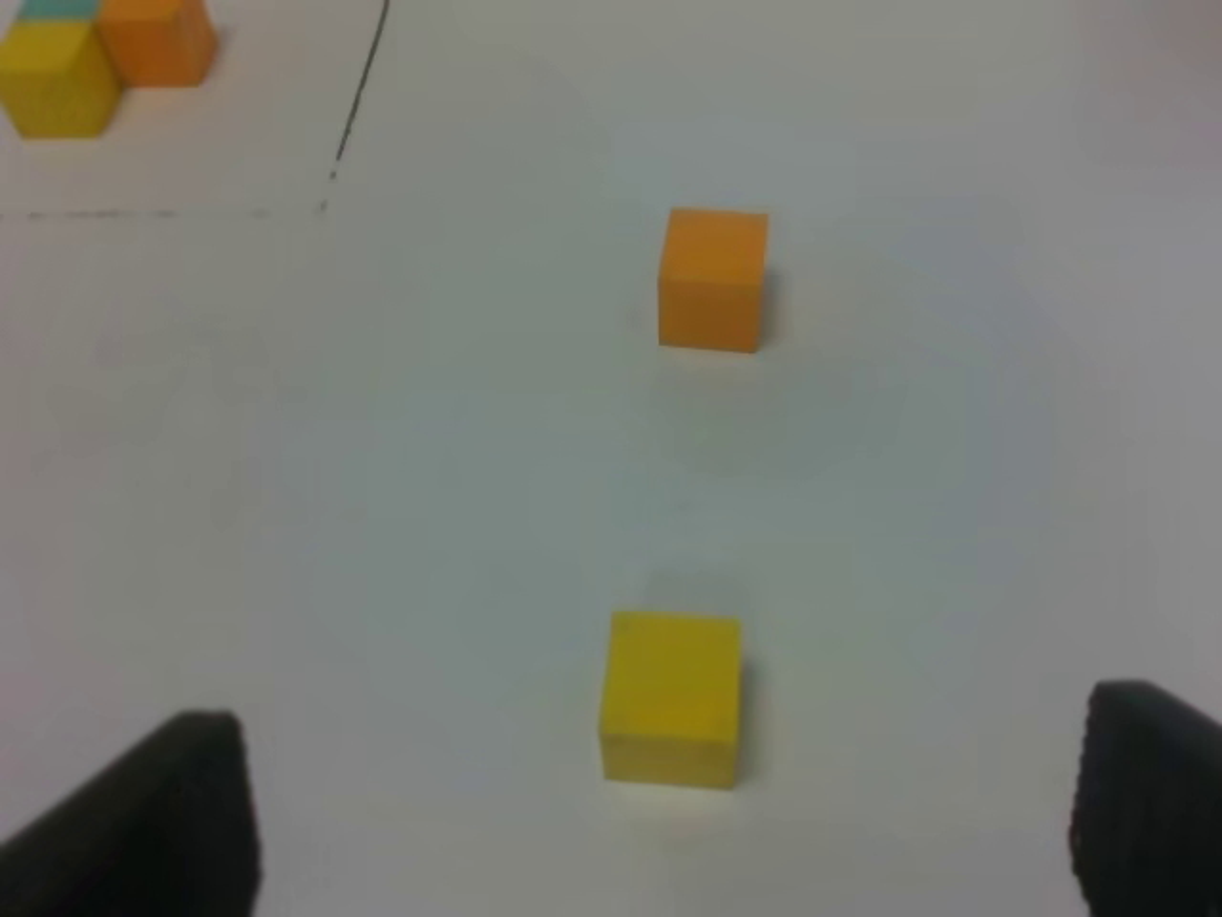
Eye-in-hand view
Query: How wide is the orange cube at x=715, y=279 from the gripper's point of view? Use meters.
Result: 0.03
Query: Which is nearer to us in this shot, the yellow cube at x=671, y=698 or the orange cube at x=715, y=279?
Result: yellow cube
